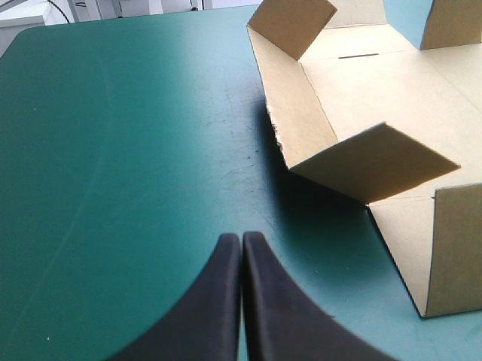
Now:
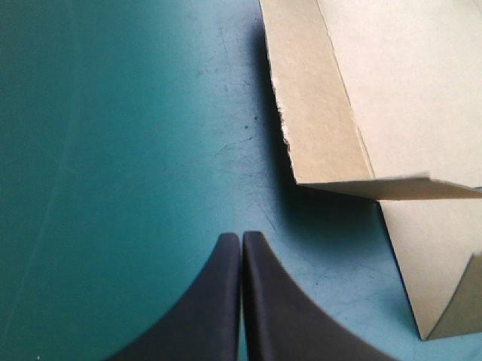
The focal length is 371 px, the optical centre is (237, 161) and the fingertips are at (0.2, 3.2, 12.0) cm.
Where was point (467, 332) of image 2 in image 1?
[466, 309]
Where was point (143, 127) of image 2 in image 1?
[161, 159]
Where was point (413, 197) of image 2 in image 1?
[393, 189]
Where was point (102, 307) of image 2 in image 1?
[112, 299]
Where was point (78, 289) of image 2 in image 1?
[92, 283]
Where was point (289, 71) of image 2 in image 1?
[281, 103]
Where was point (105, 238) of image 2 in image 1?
[120, 242]
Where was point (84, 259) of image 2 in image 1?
[100, 258]
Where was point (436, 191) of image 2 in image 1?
[409, 163]
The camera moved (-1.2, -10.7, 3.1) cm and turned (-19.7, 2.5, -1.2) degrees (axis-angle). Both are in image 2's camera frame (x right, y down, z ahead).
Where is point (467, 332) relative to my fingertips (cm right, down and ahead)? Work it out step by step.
Same point in image 1: (466, 309)
Lens distortion: small
Without the rotation = (466, 309) rotated by (19.7, -2.5, 1.2) degrees = (427, 177)
Shift in y = 177 - 332 = -155 px
Pixels from centre = 177 - 161 = 16 px
Depth = (focal length × move down - pixels from centre × move ahead) / shift = (371 × (-10.7) - 16 × 3.1) / (-155) = (-3969.7 - 49.6) / (-155) = -4019.3 / (-155) = 25.9 cm
Right of the camera ≈ 15.8 cm
Down from the camera ≈ 11.8 cm
From the fingertips = (right, down, depth) - fingertips = (15.8, 11.8, 25.9) - (0.2, 3.2, 12.0) = (15.6, 8.6, 13.9) cm
Would the fingertips close on that exact spot? no
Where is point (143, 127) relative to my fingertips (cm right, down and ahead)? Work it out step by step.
Same point in image 1: (161, 159)
Lens distortion: small
Without the rotation = (161, 159) rotated by (19.7, -2.5, 1.2) degrees = (140, 23)
Shift in y = 23 - 127 = -104 px
Pixels from centre = 23 - 161 = -138 px
Depth = (focal length × move down - pixels from centre × move ahead) / shift = (371 × (-10.7) - (-138) × 3.1) / (-104) = (-3969.7 - (-427.8)) / (-104) = -3541.9 / (-104) = 34.1 cm
Right of the camera = (x - centre x) × depth / focal length = (143 - 237) × 34.1 / 371 = -8.6 cm
Down from the camera = (y - centre y) × depth / focal length = (127 - 161) × 34.1 / 371 = -3.1 cm
From the fingertips = (right, down, depth) - fingertips = (-8.6, -3.1, 34.1) - (0.2, 3.2, 12.0) = (-8.8, -6.3, 22.1) cm
Would the fingertips close on that exact spot? no
